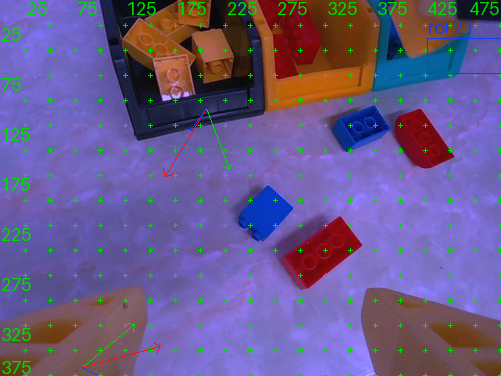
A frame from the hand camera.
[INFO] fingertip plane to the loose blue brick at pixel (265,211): 158 mm
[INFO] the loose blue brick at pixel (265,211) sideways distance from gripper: 9 mm right
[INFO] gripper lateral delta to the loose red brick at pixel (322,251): 57 mm right
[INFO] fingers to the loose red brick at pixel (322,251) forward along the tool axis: 135 mm
